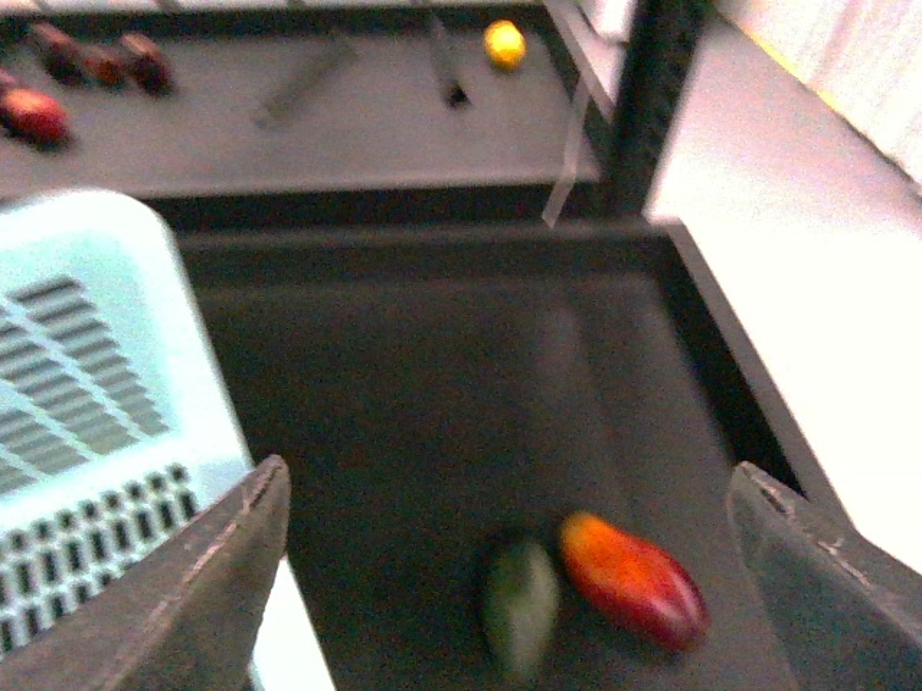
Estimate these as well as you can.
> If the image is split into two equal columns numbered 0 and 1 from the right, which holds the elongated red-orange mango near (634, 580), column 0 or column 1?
column 0
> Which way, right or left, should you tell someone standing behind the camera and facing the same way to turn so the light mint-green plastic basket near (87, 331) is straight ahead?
left
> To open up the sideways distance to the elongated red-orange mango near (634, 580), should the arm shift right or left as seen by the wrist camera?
left
